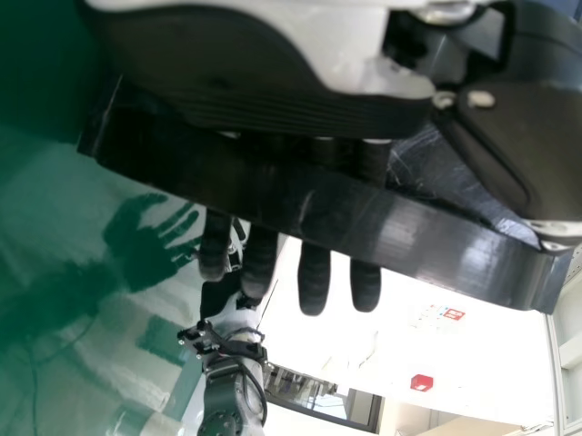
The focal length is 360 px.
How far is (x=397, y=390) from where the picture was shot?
2.935 feet

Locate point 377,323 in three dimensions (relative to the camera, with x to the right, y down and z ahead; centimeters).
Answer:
(21.3, 31.2, 92.4)

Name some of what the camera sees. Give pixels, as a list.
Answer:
- curved black handle (300, 204)

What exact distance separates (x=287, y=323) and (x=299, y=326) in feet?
0.112

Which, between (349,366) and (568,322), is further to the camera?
(349,366)

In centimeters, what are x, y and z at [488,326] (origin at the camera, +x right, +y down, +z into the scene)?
(50.2, 31.4, 83.8)

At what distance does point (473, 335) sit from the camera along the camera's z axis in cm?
85.9

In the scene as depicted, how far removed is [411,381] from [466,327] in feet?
0.699

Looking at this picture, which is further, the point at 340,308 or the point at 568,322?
the point at 340,308

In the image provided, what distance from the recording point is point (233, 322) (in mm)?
356

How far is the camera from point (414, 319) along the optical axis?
892 millimetres

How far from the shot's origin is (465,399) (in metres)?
0.879

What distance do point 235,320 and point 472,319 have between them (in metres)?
0.732

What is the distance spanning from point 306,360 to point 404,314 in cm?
29.7

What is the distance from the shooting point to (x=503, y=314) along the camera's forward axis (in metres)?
0.818

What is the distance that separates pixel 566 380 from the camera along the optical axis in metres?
0.602

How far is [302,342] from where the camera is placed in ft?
3.143
